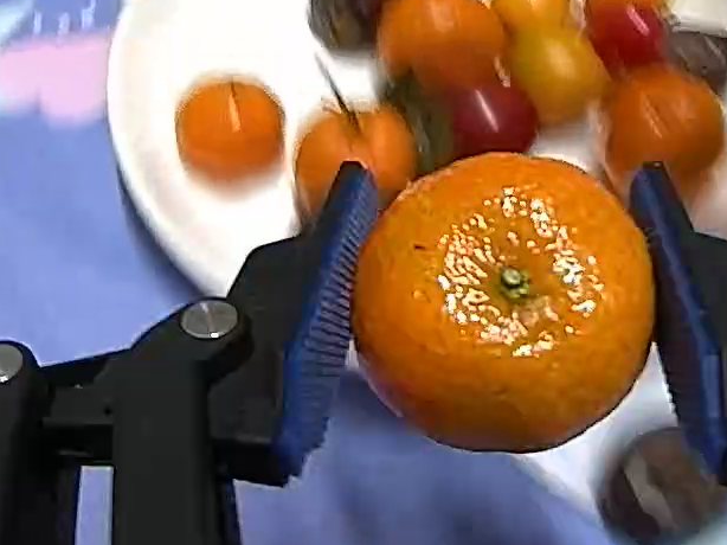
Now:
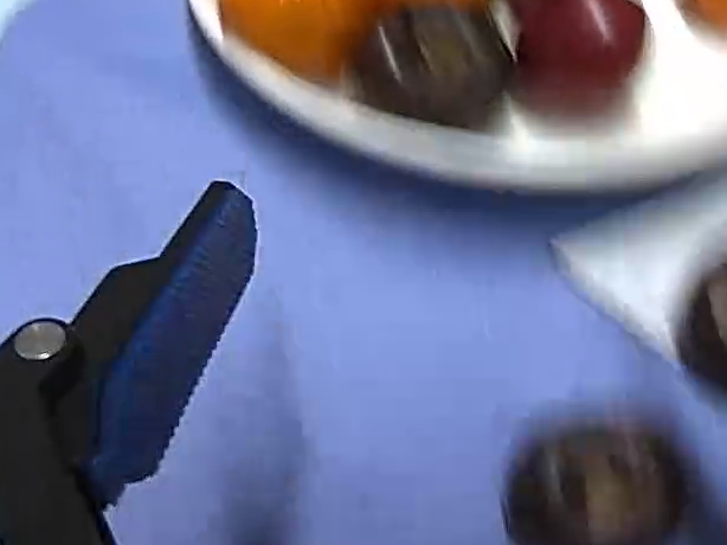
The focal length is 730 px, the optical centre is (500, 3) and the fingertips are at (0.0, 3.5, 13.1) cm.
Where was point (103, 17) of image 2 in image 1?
[31, 169]
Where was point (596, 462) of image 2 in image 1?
out of view
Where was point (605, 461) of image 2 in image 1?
out of view
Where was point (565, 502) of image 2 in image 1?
out of view
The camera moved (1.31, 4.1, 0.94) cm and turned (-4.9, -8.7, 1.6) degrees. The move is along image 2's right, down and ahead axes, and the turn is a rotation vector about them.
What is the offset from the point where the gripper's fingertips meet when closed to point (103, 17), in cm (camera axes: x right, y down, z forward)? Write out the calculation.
Same point in image 1: (31, 169)
Lens distortion: too large to triangulate
Depth ~ 24.8 cm
Right of the camera ~ -15.1 cm
Down from the camera ~ 0.5 cm
Offset = (right, down, depth) - fingertips = (-15.1, 0.5, 24.8) - (0.0, 3.5, 13.1) = (-15.1, -3.0, 11.7) cm
Between the fingers? no
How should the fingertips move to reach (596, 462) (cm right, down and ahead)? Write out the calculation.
Same point in image 1: out of view, so can't triangulate
Depth ~ 13.1 cm
Right of the camera ~ 2.0 cm
Down from the camera ~ 9.7 cm
Offset = (right, down, depth) - fingertips = (2.0, 9.7, 13.1) - (0.0, 3.5, 13.1) = (2.0, 6.2, 0.0) cm
Between the fingers? no
